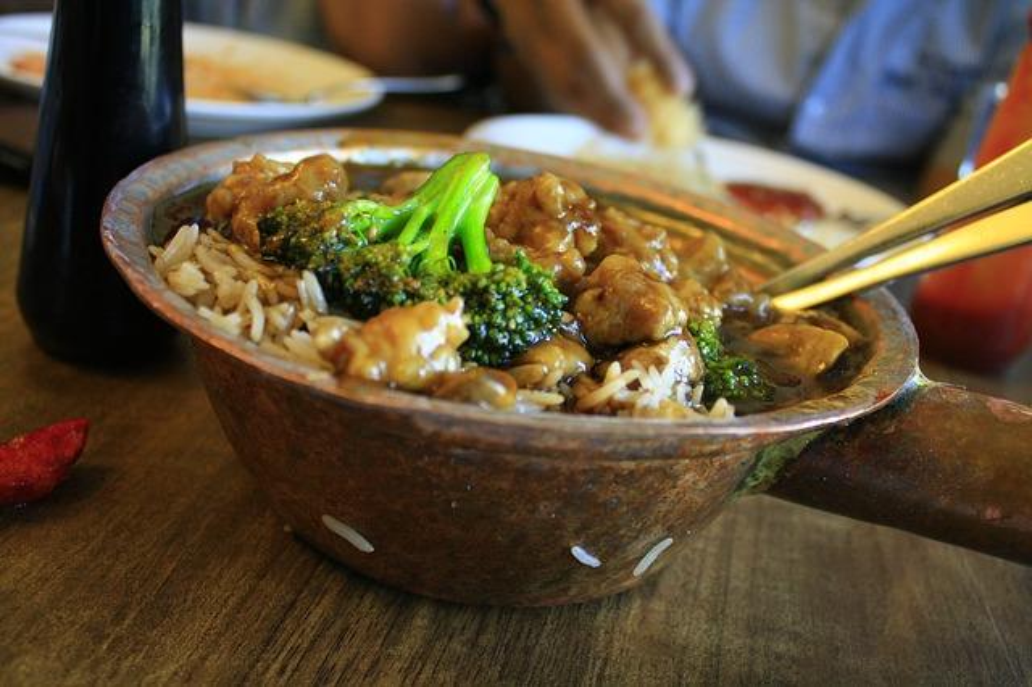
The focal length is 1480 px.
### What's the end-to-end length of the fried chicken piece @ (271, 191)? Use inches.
1.2 in.

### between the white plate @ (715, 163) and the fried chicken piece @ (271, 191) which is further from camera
The white plate.

